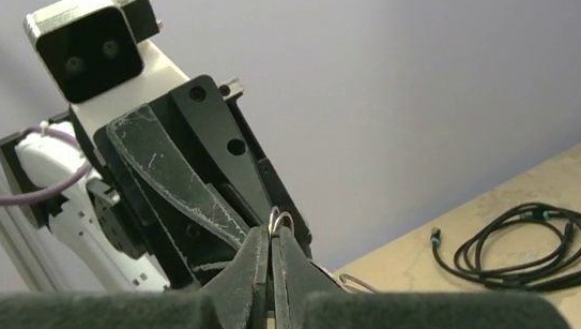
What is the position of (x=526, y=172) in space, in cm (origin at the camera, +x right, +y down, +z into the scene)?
(40.6, 1.2, 80.9)

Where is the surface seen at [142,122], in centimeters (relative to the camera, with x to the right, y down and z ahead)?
(-6.5, -1.8, 20.1)

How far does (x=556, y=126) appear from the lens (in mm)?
833

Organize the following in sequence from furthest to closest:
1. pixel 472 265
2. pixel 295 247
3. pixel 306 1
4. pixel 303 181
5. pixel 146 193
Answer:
pixel 303 181 → pixel 306 1 → pixel 472 265 → pixel 146 193 → pixel 295 247

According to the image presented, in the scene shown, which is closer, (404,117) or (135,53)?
(135,53)

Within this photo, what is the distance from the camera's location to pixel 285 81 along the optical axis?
29.83 inches

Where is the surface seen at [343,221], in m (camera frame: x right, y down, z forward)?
(0.091, 0.097, 0.814)

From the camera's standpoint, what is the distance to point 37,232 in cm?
73.9

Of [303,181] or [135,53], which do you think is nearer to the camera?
[135,53]

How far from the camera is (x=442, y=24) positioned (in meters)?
0.775

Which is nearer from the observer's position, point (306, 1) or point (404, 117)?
point (306, 1)

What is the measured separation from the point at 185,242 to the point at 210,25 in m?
0.584

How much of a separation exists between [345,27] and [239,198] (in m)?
0.627

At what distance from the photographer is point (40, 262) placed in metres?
0.745

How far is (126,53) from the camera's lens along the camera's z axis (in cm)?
21.6

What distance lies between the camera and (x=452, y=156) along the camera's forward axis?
81.8 centimetres

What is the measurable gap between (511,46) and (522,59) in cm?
3.0

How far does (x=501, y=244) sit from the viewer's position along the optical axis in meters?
0.649

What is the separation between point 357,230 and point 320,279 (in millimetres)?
738

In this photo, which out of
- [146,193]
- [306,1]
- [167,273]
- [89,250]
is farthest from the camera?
[306,1]

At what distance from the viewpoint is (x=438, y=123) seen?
80.5 centimetres

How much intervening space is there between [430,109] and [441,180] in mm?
126

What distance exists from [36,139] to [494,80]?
71.1 centimetres
